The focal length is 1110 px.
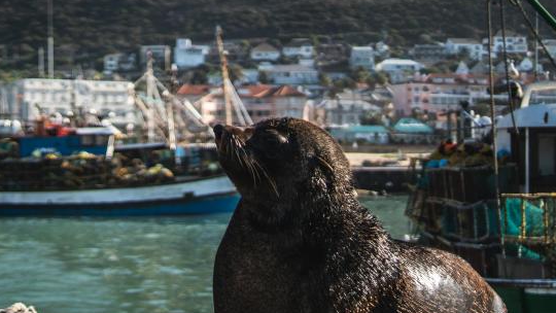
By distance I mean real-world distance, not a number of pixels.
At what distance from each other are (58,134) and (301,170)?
40.0m

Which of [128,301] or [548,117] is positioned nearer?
[548,117]

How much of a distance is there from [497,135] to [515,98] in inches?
50.7

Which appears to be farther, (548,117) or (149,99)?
(149,99)

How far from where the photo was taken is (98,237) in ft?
98.0

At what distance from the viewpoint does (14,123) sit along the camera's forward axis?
44.7m

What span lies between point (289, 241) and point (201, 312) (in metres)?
12.6

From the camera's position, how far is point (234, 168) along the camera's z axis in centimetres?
301

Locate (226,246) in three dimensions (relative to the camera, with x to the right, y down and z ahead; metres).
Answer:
(-0.15, 0.26, 3.22)

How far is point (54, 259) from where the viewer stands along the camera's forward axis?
2330 centimetres

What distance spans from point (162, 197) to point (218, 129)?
35786 mm

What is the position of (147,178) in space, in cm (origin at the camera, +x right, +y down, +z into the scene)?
(-462, 79, 3929)

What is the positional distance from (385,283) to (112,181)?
36.2 meters

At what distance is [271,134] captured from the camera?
3.15 m

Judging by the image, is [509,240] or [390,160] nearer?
[509,240]

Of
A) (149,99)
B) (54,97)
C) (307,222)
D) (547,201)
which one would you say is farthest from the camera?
(54,97)

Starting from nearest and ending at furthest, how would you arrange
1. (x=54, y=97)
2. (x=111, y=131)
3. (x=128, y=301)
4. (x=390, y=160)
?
1. (x=128, y=301)
2. (x=111, y=131)
3. (x=390, y=160)
4. (x=54, y=97)

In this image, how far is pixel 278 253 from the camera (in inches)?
123

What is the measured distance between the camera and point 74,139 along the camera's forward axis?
138 feet

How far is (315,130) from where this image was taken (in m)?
3.24

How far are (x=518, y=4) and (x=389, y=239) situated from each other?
7270 millimetres

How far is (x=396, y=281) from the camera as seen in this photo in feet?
11.2

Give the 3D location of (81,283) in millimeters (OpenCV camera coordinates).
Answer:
(-3374, 2188, 18985)
